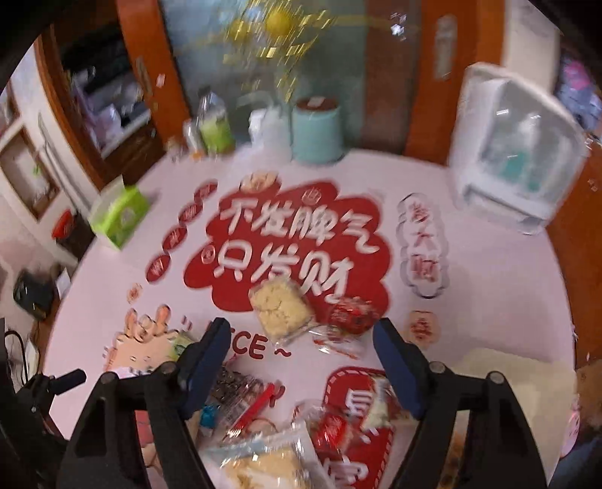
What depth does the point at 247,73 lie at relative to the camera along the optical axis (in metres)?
0.42

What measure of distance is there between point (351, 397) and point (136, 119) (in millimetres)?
1749

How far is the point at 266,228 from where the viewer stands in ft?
1.27

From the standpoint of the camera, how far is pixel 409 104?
39.8cm

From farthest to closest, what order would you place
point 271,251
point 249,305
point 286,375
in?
point 271,251 → point 249,305 → point 286,375

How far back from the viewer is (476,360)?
6.59 inches

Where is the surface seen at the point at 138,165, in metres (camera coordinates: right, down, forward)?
(-1.061, -0.610, 1.131)

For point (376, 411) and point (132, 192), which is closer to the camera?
point (376, 411)

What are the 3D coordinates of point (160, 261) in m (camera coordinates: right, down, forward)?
(-0.262, 0.005, 0.369)

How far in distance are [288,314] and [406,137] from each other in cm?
50.2

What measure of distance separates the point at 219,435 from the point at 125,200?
1.600 ft

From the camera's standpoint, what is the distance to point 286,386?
9.79 inches

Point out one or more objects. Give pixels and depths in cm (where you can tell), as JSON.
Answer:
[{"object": "red packet", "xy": [354, 316], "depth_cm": 26.2}, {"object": "white bin", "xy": [500, 363]}, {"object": "clear door", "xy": [519, 158]}, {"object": "green tissue box", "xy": [119, 216], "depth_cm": 37.7}, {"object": "teal canister", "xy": [318, 134], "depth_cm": 41.3}, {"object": "larger clear cracker bag", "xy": [263, 466]}]

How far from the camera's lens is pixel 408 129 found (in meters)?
0.45

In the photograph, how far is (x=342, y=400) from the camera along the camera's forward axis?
0.766 ft

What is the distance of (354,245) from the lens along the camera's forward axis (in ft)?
1.16

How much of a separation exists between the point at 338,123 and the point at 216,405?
1.725 feet

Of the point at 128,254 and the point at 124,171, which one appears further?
the point at 124,171
